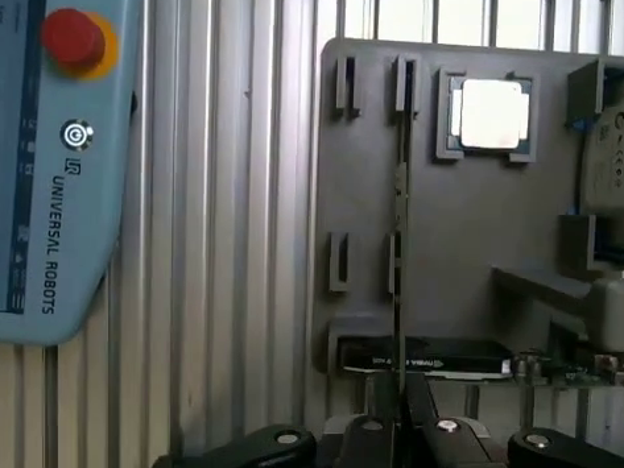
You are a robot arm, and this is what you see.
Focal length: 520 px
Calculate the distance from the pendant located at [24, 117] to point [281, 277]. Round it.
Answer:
My estimate is 17cm.
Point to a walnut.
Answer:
This photo doesn't show any walnut.
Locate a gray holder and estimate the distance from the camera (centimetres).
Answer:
[458, 249], 33cm
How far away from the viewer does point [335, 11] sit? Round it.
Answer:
The camera is 34cm from point [335, 11].
